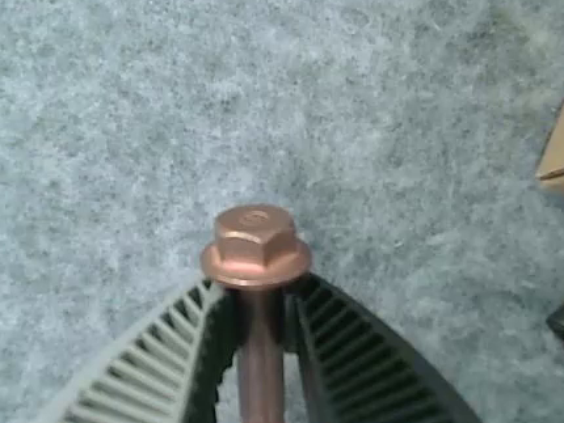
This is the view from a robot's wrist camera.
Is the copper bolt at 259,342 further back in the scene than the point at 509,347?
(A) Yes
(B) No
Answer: B
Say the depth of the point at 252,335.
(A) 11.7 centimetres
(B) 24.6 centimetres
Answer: A
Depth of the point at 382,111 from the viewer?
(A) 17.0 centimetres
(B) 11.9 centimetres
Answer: A
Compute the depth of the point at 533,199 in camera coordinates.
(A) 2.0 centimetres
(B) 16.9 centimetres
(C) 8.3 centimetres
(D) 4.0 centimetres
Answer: B
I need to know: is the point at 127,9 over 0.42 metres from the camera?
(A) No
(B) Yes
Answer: A
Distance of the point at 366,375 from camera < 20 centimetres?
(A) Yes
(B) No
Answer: A
